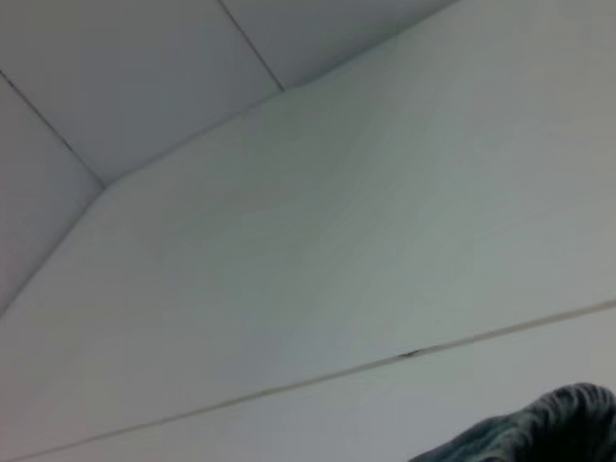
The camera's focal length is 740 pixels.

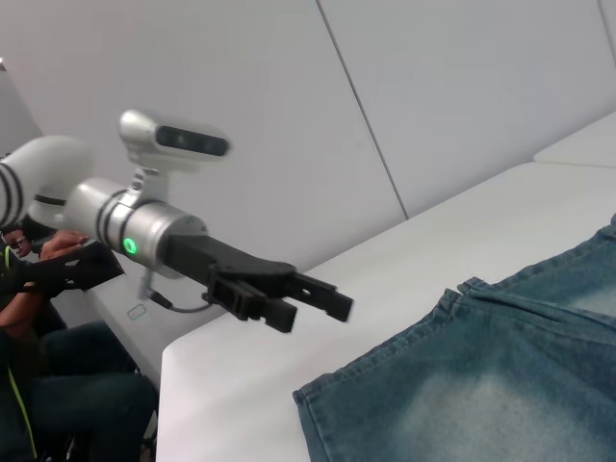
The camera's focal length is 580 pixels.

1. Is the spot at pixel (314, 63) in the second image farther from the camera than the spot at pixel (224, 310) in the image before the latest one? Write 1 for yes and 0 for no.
1
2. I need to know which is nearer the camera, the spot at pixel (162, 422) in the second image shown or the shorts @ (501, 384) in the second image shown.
The shorts @ (501, 384) in the second image shown.
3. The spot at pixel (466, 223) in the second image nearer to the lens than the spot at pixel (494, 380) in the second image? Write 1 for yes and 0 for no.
0
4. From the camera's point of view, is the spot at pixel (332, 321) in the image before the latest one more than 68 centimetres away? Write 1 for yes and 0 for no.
0
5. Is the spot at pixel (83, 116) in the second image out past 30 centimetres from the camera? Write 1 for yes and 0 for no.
1
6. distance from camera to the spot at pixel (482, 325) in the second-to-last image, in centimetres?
41.7 centimetres.
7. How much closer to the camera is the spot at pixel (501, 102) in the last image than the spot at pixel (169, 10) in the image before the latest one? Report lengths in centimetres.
16.3 centimetres.
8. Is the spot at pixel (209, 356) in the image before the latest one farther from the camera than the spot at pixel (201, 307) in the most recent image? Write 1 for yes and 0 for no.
0
